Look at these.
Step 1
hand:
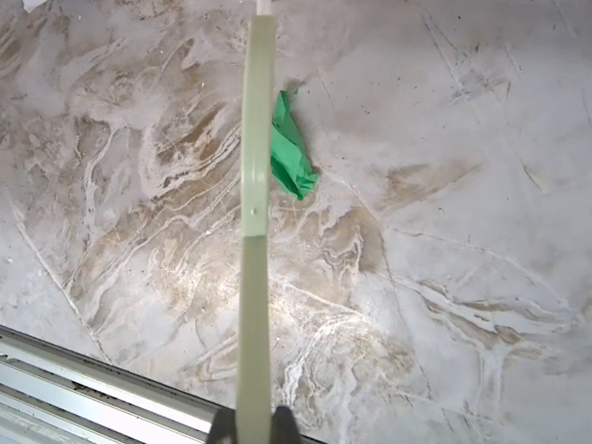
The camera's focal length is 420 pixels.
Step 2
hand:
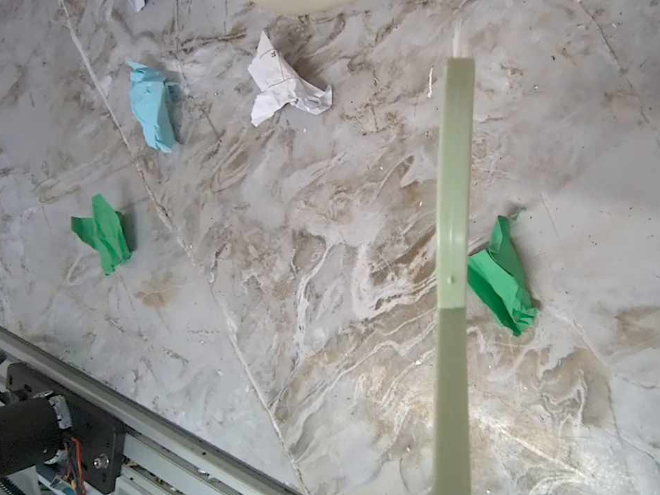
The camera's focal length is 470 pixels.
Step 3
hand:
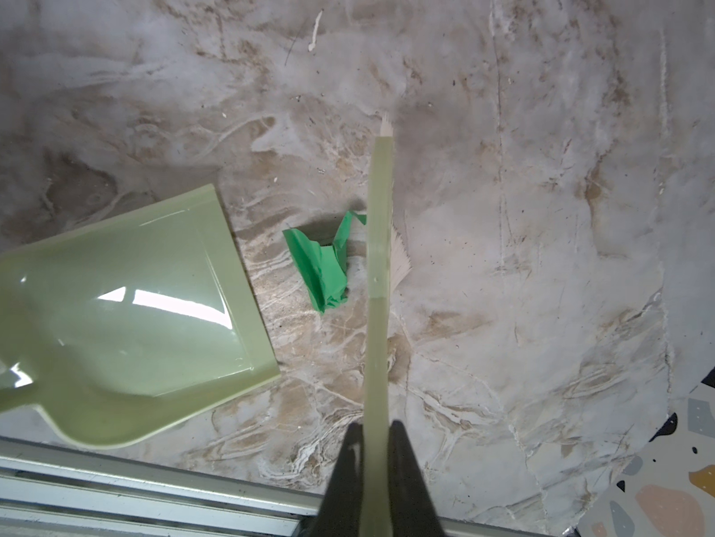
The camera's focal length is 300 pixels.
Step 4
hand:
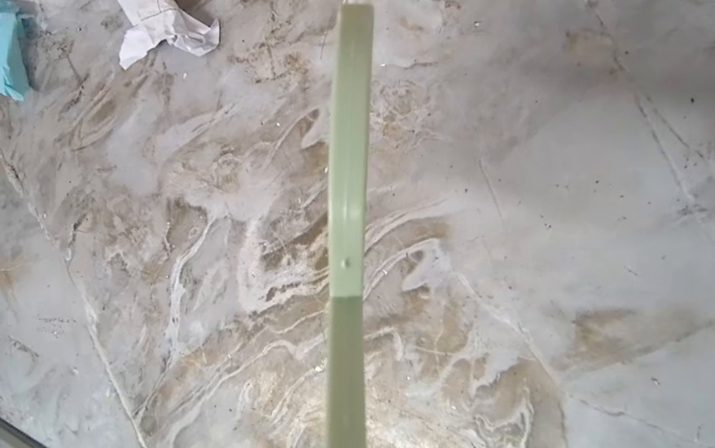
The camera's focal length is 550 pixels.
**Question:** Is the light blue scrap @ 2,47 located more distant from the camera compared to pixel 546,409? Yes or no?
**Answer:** yes

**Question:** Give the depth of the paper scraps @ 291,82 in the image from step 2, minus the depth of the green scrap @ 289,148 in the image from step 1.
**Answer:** 9 centimeters

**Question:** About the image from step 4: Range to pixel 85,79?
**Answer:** ~38 centimeters

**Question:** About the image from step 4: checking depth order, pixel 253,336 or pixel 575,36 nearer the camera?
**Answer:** pixel 575,36

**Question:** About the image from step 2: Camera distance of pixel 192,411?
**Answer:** ~47 centimeters

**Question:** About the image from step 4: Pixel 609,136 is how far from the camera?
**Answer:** ~25 centimeters

